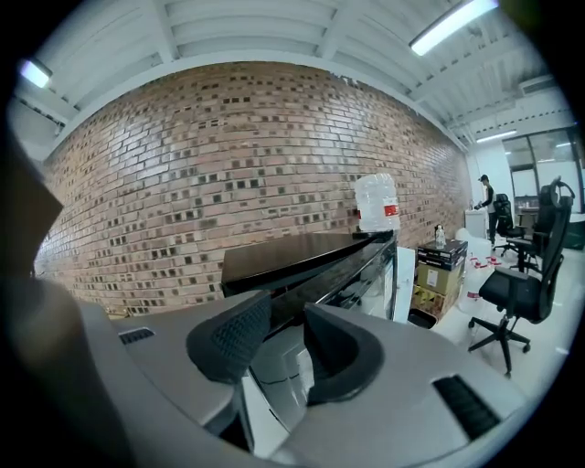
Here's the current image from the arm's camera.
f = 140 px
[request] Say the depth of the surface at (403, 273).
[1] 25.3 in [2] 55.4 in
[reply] [1] 25.3 in
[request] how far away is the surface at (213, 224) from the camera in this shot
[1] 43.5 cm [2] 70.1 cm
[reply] [2] 70.1 cm
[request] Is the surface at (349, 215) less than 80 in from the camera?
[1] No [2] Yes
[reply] [2] Yes
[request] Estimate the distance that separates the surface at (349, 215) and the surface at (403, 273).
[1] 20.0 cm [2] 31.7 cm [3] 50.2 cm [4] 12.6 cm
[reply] [3] 50.2 cm
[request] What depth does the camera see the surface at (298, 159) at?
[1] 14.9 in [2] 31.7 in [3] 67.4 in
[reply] [2] 31.7 in
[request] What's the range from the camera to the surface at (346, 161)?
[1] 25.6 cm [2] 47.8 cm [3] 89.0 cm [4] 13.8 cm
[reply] [3] 89.0 cm
